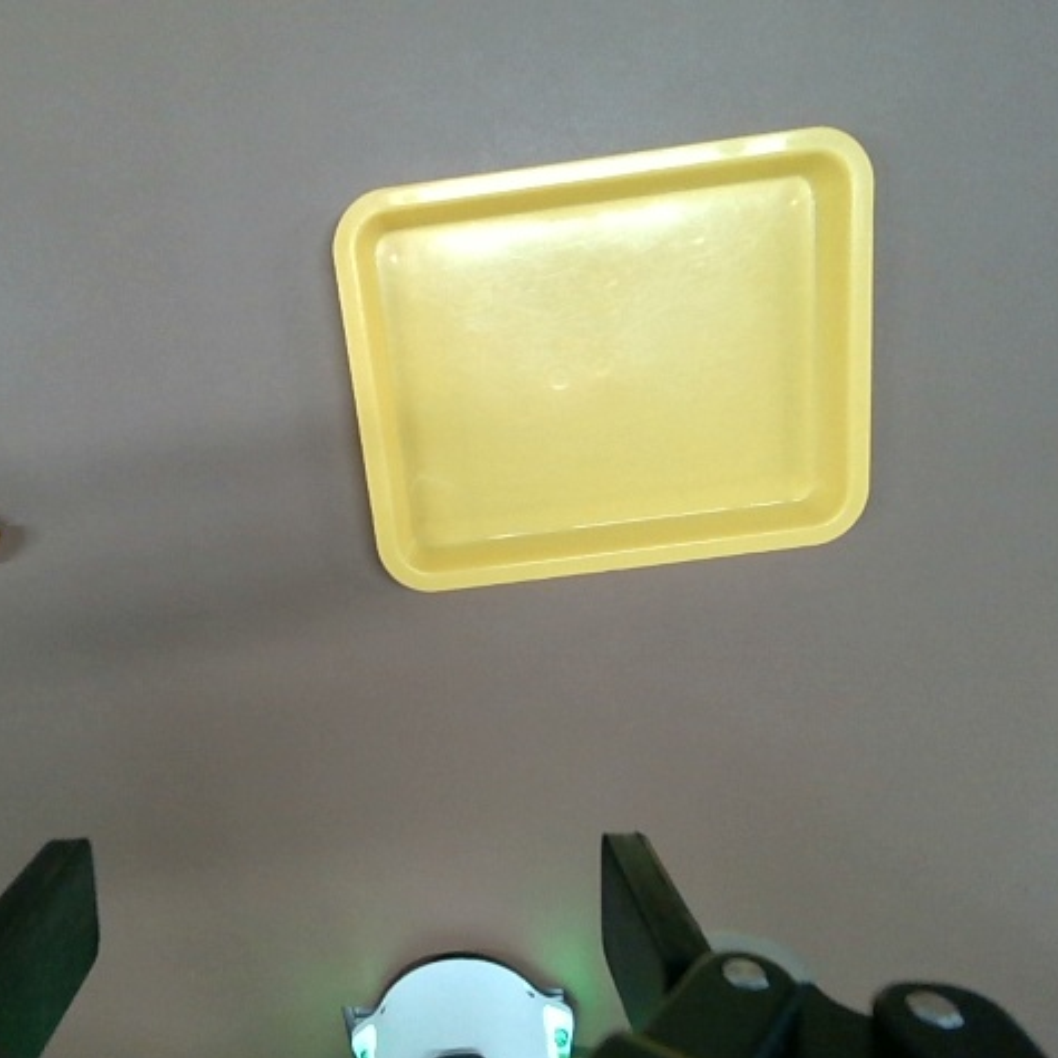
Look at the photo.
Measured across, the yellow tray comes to 32.9 cm.
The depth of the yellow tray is 57.6 cm.
